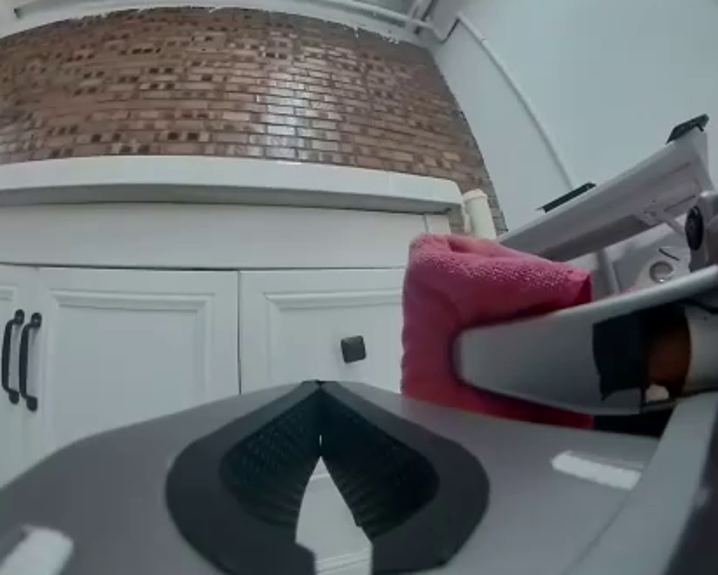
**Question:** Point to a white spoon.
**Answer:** I'd need a view that shows the white spoon, and this one doesn't.

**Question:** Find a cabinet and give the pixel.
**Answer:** (182, 320)

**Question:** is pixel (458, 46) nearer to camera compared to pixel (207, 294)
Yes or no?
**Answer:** no

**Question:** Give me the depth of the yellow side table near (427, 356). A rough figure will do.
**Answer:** I don't see the yellow side table anywhere in the frame.

